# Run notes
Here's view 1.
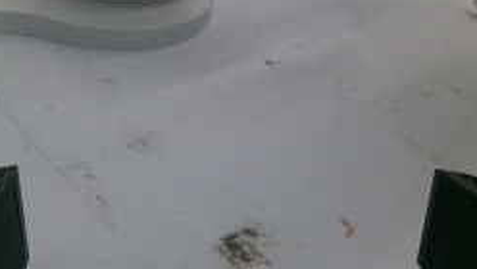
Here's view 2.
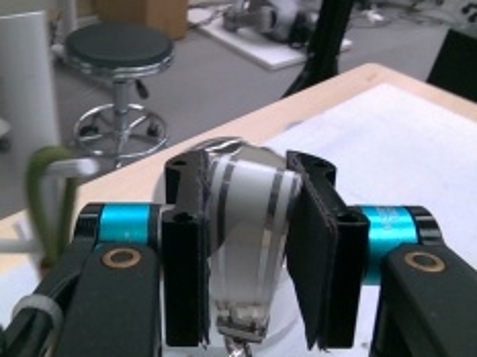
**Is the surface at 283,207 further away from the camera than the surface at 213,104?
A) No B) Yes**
A

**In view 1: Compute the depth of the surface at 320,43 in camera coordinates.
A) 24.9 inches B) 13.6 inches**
B

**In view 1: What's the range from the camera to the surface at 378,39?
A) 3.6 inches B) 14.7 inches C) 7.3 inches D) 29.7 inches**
B

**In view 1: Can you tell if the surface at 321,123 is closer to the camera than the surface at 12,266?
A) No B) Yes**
A

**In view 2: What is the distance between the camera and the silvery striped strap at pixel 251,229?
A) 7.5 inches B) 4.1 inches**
B

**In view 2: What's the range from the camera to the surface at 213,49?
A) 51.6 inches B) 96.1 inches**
B

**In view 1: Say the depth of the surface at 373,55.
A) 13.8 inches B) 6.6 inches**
A

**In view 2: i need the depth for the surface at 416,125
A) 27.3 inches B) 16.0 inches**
A

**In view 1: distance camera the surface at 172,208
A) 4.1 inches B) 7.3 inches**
B

